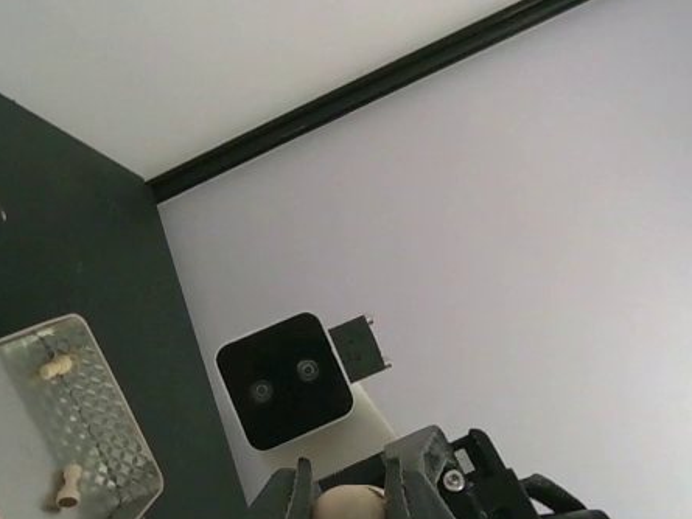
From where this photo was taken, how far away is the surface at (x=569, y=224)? roughly 80.2 centimeters
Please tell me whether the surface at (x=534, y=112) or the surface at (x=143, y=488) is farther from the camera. the surface at (x=534, y=112)
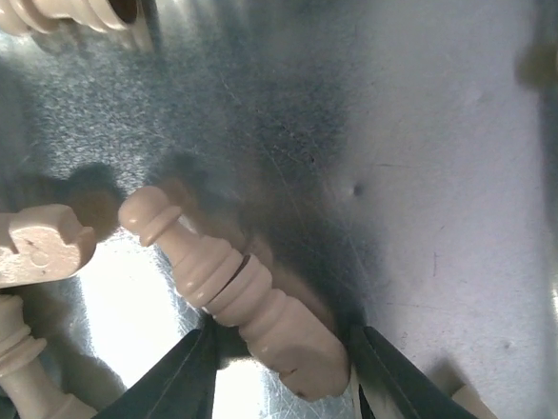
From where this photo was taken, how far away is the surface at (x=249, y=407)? roughly 10.1 centimeters
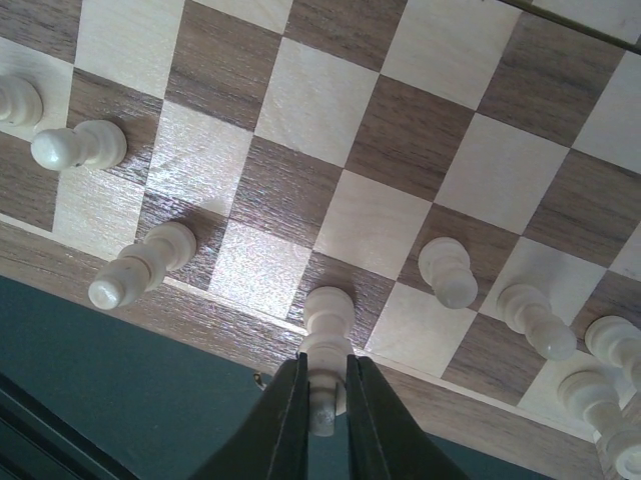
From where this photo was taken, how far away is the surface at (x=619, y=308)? roughly 12.9 centimeters
